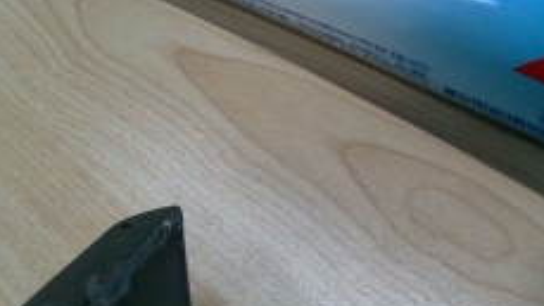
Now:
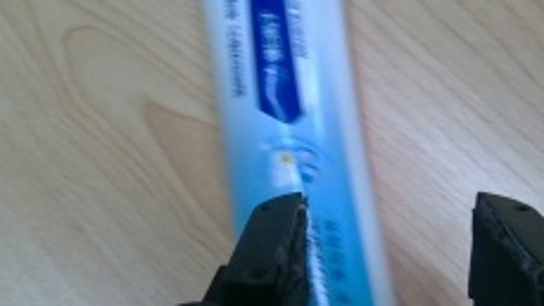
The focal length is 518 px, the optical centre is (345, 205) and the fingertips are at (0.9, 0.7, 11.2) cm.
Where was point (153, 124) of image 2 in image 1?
[186, 67]
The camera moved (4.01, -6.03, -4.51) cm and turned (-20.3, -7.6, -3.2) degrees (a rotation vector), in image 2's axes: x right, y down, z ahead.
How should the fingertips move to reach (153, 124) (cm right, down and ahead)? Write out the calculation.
In image 1: (186, 67)
Lens distortion: small
With the camera's turn undone = (186, 67) rotated by (20.3, 7.6, 3.2) degrees = (252, -160)
Disparity in y = -160 - 124 = -284 px
Pixels from centre = -160 - 205 = -365 px
Depth = (focal length × move down - pixels from centre × move ahead) / disparity = (518 × (-6.03) - (-365) × (-4.51)) / (-284) = (-3123.54 - 1646.15) / (-284) = -4769.69 / (-284) = 16.8 cm
Right of the camera = (x - centre x) × depth / focal length = (153 - 345) × 16.8 / 518 = -6.2 cm
Down from the camera = (y - centre y) × depth / focal length = (124 - 205) × 16.8 / 518 = -2.6 cm
Offset = (right, down, depth) - fingertips = (-6.2, -2.6, 16.8) - (0.9, 0.7, 11.2) = (-7.1, -3.3, 5.6) cm
Would the fingertips close on that exact spot? no
